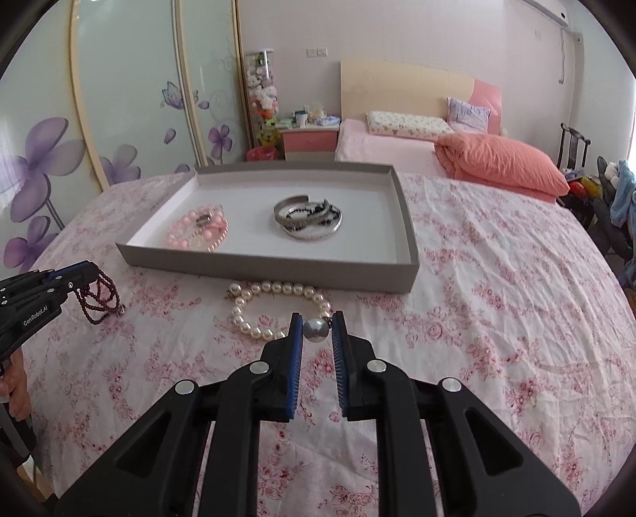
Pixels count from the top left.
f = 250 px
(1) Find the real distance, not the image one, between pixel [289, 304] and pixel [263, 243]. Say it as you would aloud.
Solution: three inches
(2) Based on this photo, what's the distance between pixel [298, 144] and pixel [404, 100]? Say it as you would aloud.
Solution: thirty-nine inches
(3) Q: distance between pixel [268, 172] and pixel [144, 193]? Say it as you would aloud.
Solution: eleven inches
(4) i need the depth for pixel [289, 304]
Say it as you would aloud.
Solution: eight inches
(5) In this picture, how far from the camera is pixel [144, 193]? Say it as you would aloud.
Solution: sixteen inches
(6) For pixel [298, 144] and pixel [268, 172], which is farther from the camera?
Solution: pixel [298, 144]
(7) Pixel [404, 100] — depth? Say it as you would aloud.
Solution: sixty-five inches
